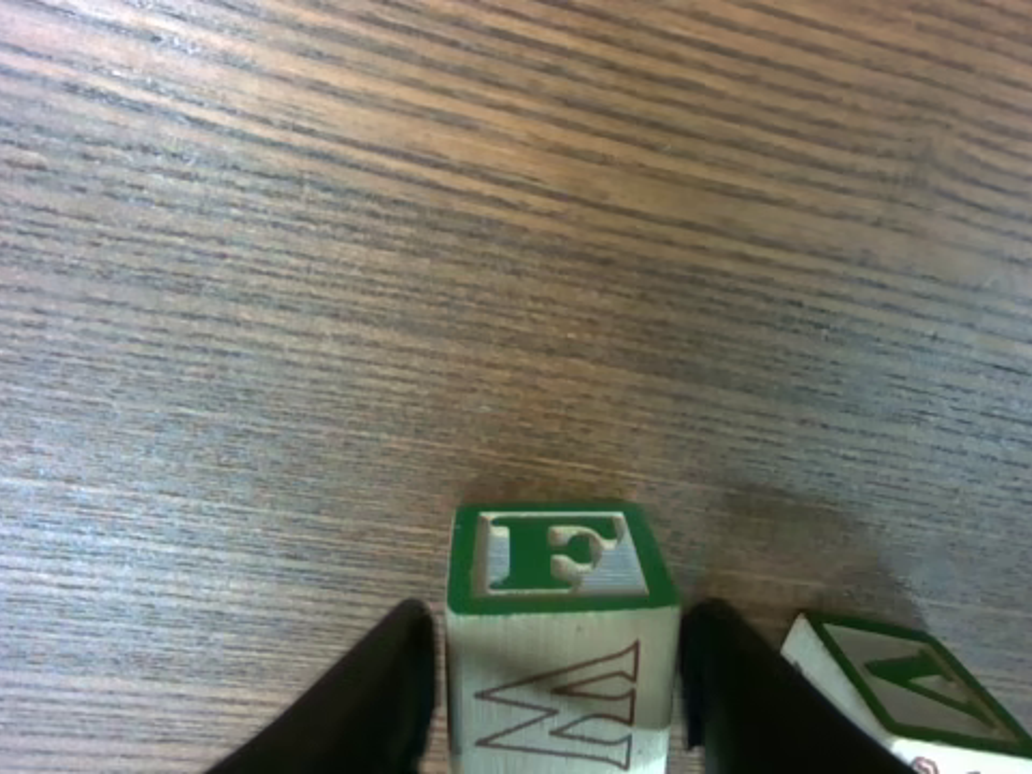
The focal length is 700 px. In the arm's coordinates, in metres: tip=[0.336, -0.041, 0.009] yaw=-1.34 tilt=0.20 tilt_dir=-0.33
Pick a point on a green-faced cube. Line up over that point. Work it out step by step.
Green-faced cube: pixel (560, 588)
Spot straight below the gripper: (562, 636)
Gap right in the picture: about 0.000 m
Gap up in the picture: about 0.009 m
Picture right, in the arm's axes = (cos(yaw), sin(yaw)) = (cos(-1.34), sin(-1.34)) = (0.229, -0.973)
Picture up, in the arm's axes = (-sin(yaw), cos(yaw)) = (0.973, 0.229)
Move = gap right * picture right + gap up * picture up = 0.000 * (0.229, -0.973) + 0.009 * (0.973, 0.229) = (0.009, 0.002) m
New position = tip + move = (0.336, -0.041) + (0.009, 0.002) = (0.345, -0.039) m
Length of the move = sqrt(0.009^2 + 0.002^2) = 0.009 m
Already lined up (within 0.02 m)? 0.009 < 0.02, so yes
